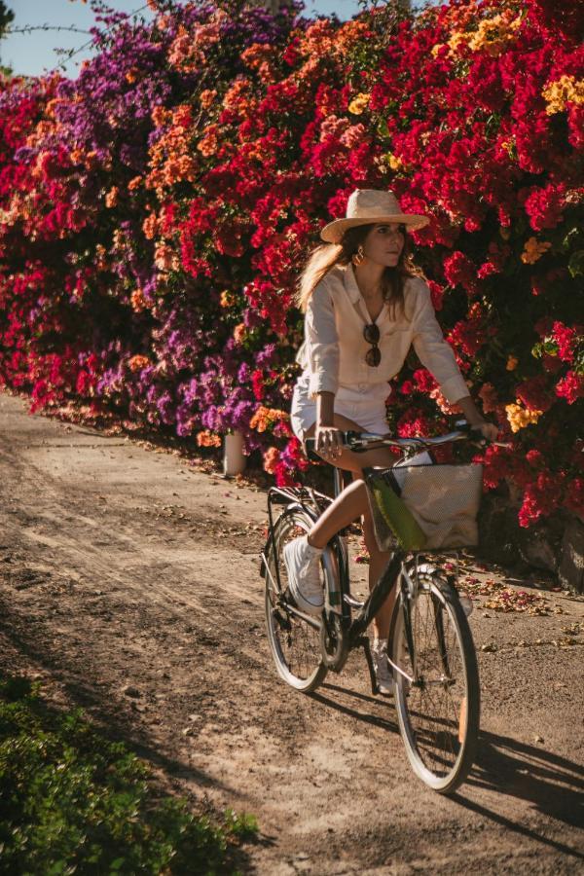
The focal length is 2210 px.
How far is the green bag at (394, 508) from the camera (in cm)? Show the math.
Opposite edges: (370, 470), (413, 552)
Actual size ≈ 29.4 cm
Size in pixels = √((413 - 370)² + (552 - 470)²) = 93 px
Distance from the camera = focal length × actual size / size in pixels = 2210 × 29.4 / 93 = 698.6 cm
